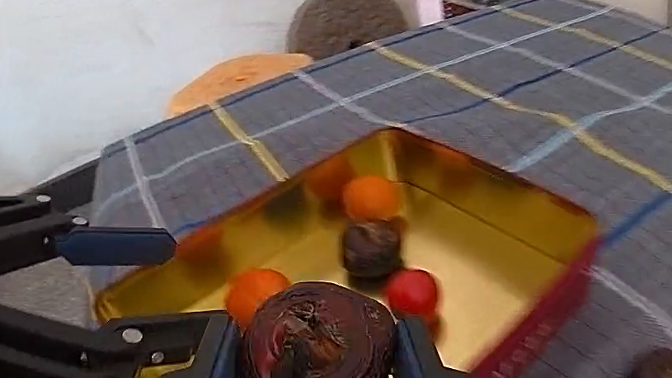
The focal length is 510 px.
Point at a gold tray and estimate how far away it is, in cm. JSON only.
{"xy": [500, 243], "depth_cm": 30.4}
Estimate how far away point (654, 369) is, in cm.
18.2
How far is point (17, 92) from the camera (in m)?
1.483
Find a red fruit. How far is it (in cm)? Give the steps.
Pixel: (412, 292)
Endpoints: (386, 286), (439, 299)
Size in pixels = sqrt((439 - 386)^2 + (299 - 286)^2) = 55 px
True size ≈ 2.9 cm
Depth = focal length * true size / size in pixels = 510 * 2.9 / 55 = 26.9 cm
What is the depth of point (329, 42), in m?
1.727
